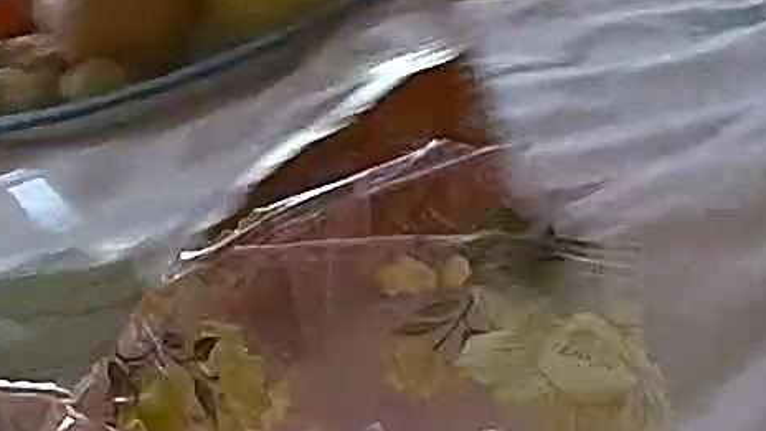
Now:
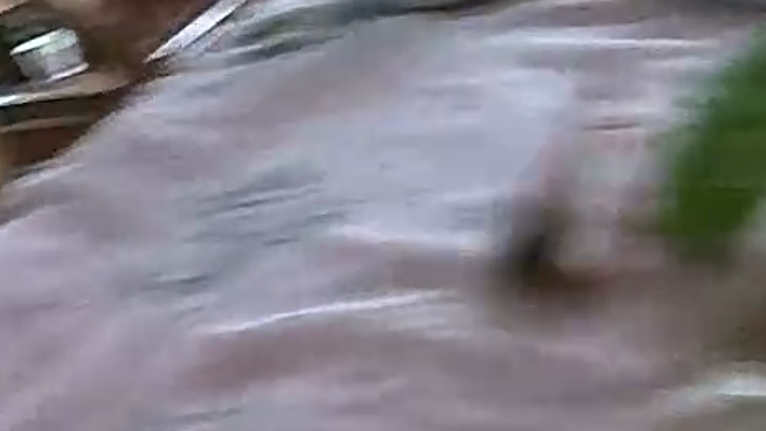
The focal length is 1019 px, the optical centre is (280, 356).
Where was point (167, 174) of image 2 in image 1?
out of view
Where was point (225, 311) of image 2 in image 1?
out of view
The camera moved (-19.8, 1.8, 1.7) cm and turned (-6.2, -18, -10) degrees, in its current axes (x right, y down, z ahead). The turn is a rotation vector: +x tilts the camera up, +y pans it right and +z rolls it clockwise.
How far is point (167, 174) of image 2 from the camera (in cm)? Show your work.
Match in image 1: out of view, so can't triangulate
Estimated depth ≈ 51.0 cm
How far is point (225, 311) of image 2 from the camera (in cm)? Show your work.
Match in image 1: out of view, so can't triangulate
Estimated depth ≈ 40.9 cm
